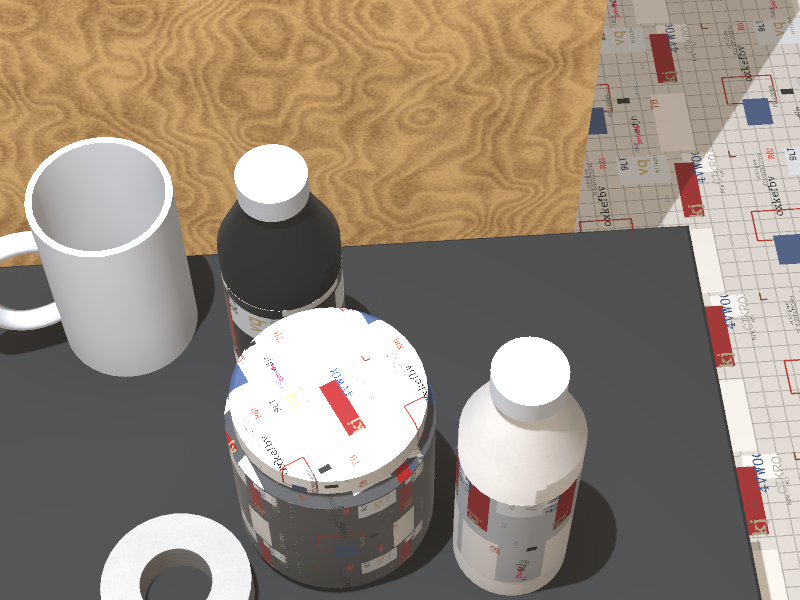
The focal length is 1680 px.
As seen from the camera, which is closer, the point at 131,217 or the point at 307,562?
the point at 307,562

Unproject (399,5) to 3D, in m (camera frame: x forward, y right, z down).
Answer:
(1.120, 0.000, -0.196)

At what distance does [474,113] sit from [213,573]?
562 millimetres

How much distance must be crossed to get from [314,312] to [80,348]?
6.09 inches

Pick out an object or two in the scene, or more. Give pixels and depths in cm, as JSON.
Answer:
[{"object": "jar", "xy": [332, 446], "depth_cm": 67.4}]

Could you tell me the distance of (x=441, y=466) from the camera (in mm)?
789

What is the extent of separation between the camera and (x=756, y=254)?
5.481 feet

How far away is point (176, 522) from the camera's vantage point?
754 mm

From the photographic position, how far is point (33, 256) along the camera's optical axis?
1.337 m

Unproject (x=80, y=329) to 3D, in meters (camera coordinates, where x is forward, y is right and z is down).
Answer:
(0.787, -0.149, 0.014)

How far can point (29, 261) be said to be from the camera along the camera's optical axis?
1.343m

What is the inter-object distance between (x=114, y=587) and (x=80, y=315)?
126 mm

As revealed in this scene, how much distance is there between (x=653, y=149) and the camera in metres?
1.741

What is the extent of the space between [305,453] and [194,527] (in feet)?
0.344

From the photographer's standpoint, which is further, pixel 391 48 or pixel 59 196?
pixel 391 48

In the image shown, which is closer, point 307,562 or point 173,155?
point 307,562

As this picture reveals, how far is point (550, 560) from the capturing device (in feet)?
2.410

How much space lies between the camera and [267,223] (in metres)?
0.694
